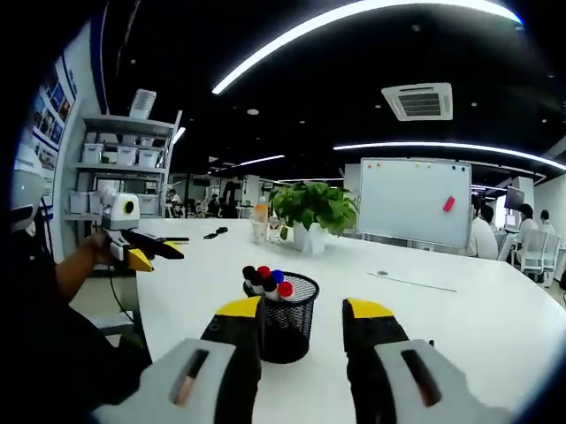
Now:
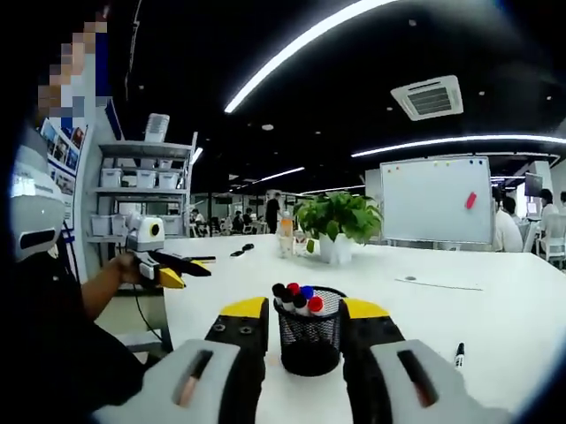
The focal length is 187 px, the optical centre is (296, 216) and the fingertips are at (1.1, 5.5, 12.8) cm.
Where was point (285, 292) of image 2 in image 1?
[255, 275]
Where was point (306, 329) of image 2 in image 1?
[275, 314]
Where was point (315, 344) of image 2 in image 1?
[284, 330]
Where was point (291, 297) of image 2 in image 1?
[261, 280]
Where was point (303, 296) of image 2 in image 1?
[273, 280]
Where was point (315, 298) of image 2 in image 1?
[285, 283]
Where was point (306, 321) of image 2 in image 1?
[275, 305]
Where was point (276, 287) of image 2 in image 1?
[246, 270]
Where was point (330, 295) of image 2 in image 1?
[301, 282]
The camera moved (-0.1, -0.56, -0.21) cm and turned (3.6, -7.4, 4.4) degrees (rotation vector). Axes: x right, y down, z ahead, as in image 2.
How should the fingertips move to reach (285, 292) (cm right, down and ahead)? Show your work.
Match in image 1: (255, 275)
Lens distortion: small
Without the rotation = (255, 275) rotated by (-3.6, 7.4, -4.4) degrees = (284, 289)
Disparity in y = 289 - 292 = -3 px, too small to triangulate
Depth ~ 17.5 cm
Right of the camera ~ -1.2 cm
Down from the camera ~ 7.7 cm
From the fingertips = (right, down, depth) - fingertips = (-1.2, 7.7, 17.5) - (1.1, 5.5, 12.8) = (-2.3, 2.2, 4.7) cm
Between the fingers? no
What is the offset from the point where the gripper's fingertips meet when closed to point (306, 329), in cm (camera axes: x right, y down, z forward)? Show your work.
Match in image 1: (275, 314)
Lens distortion: too large to triangulate
Depth ~ 16.6 cm
Right of the camera ~ 1.0 cm
Down from the camera ~ 11.6 cm
From the fingertips = (right, down, depth) - fingertips = (1.0, 11.6, 16.6) - (1.1, 5.5, 12.8) = (-0.1, 6.1, 3.8) cm
Between the fingers? no
